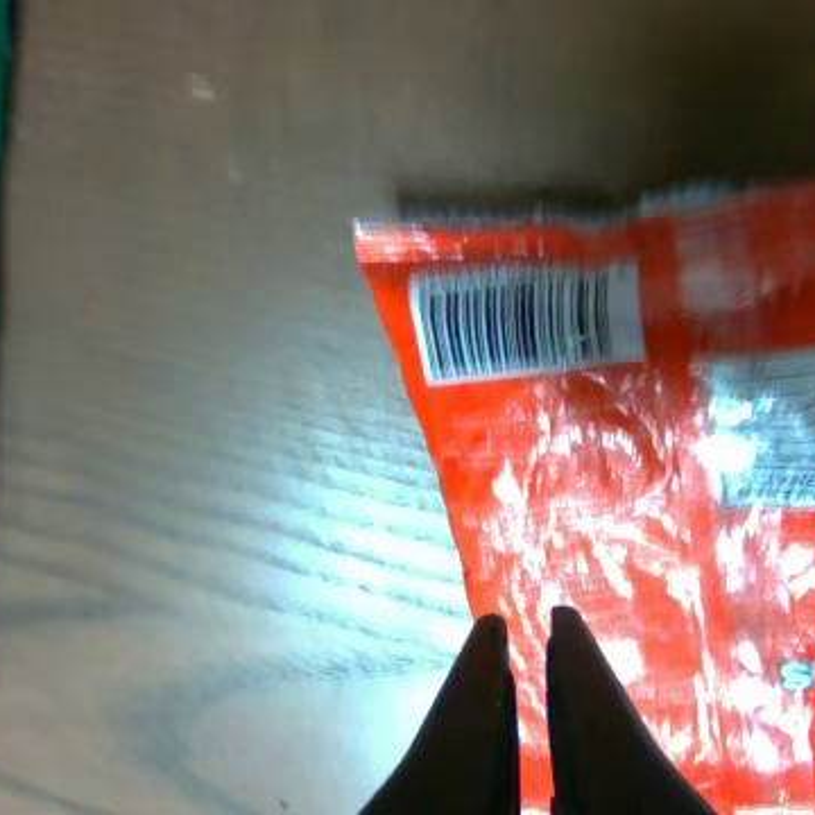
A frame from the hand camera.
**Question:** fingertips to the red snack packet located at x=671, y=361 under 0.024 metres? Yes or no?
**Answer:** No.

